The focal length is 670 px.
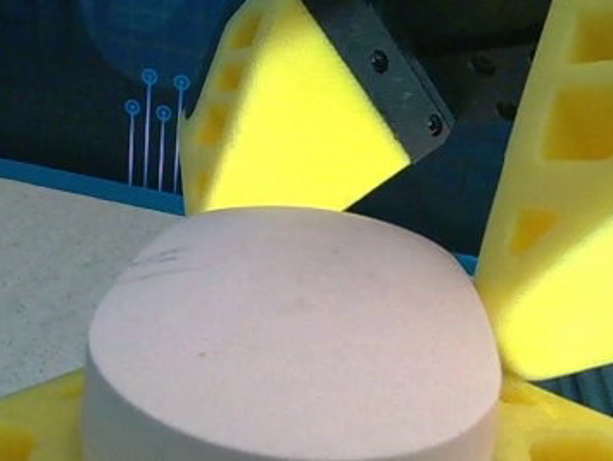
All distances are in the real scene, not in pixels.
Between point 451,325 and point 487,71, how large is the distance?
10.7 cm

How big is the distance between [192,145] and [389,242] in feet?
0.247

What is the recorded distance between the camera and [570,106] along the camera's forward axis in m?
0.083

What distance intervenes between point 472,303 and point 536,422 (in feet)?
0.044

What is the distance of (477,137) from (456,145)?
0.022 meters

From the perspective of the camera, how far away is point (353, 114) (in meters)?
0.156

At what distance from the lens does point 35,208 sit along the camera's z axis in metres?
0.692

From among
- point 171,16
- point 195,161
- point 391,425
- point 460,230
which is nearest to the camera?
point 391,425

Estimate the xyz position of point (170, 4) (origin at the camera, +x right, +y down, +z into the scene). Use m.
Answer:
(-0.139, -0.231, 0.662)

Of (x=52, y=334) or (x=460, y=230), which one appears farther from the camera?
(x=460, y=230)

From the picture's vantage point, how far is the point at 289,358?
58mm

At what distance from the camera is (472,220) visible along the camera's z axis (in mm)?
721

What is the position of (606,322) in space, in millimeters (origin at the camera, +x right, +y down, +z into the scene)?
(35, 11, 82)

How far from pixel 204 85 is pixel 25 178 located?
68.5 centimetres

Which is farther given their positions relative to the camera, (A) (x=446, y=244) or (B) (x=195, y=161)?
(A) (x=446, y=244)

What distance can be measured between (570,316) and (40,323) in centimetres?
53.1

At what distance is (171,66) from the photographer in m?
0.697

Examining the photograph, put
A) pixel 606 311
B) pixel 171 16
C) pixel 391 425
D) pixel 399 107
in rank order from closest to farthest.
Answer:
1. pixel 391 425
2. pixel 606 311
3. pixel 399 107
4. pixel 171 16

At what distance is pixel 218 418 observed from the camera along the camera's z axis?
0.050 m

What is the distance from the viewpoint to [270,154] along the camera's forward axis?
0.465 ft

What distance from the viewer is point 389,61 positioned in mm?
162

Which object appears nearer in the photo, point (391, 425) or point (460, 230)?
point (391, 425)

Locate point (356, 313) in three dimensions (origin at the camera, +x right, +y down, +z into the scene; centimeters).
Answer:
(0.5, 0.8, 6.7)
